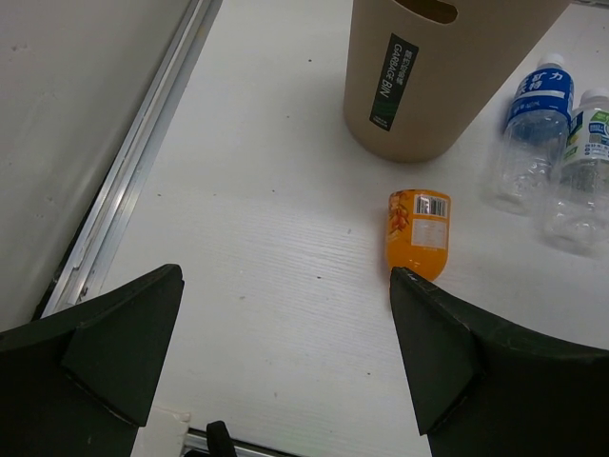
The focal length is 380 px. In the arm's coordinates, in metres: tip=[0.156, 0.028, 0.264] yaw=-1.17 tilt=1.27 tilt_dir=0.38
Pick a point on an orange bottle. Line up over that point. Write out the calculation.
Orange bottle: at (420, 213)
Where the gripper would land: (282, 341)
Error right in the image ≈ 0.133 m
Error up in the image ≈ 0.114 m
Image right, in the arm's axes = (cos(yaw), sin(yaw)) = (cos(-1.17), sin(-1.17)) = (0.390, -0.921)
Image up, in the arm's axes = (-sin(yaw), cos(yaw)) = (0.921, 0.390)
Move = error right × image right + error up × image up = 0.133 × (0.390, -0.921) + 0.114 × (0.921, 0.390) = (0.157, -0.078) m
Target = tip + move = (0.156, 0.028) + (0.157, -0.078) = (0.313, -0.050) m
Length of the move = √(0.157² + (-0.078)²) = 0.175 m
Lined up before moving (within 0.02 m)? 0.175 ≥ 0.02, so no
